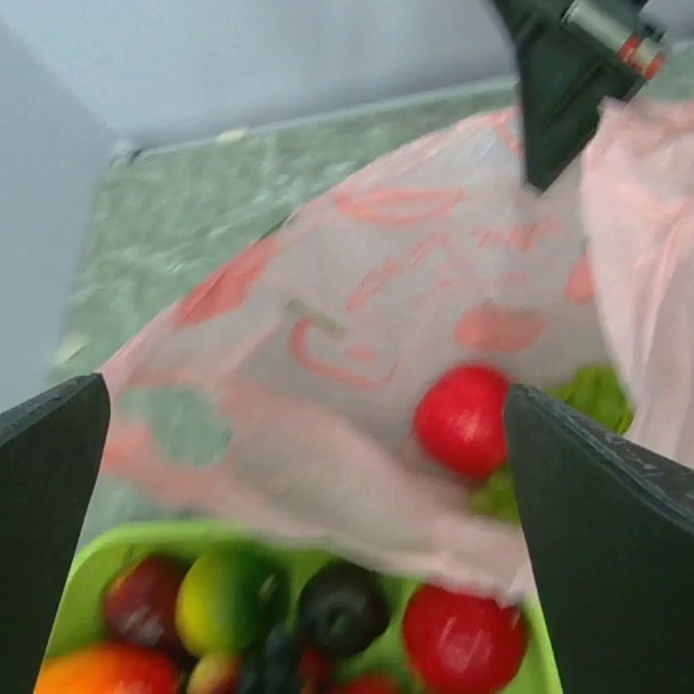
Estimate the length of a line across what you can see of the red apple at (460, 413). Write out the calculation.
Physical span ≈ 7.0 cm
Endpoints: (458, 471), (462, 366)
Span in pixels = √((462 - 458)² + (471 - 366)²) = 105 px
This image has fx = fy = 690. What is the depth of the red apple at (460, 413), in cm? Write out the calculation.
Distance = focal length · physical span / span in pixels = 690 · 7.0 / 105 = 46.0 cm
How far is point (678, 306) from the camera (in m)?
0.272
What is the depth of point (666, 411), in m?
0.270
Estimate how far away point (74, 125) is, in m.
0.761
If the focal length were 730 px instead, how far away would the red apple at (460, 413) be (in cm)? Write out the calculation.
Distance = focal length · physical span / span in pixels = 730 · 7.0 / 105 = 48.7 cm
